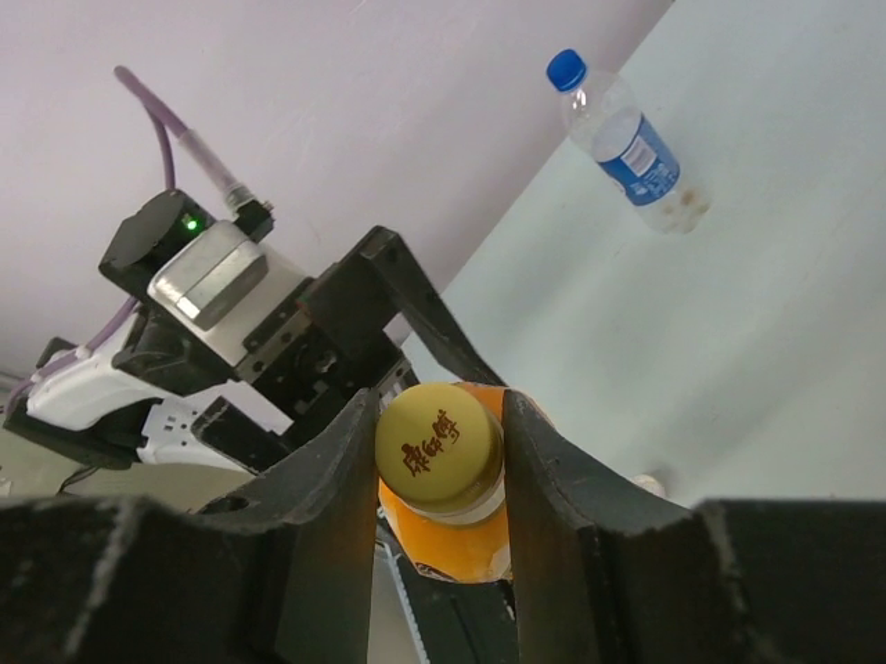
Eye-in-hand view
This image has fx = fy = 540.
**Relative to the camera, what is the 3D location of the bottle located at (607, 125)? Give three values in cm along the axes x right, y down, z forward.**
(14.0, -18.7, 47.9)

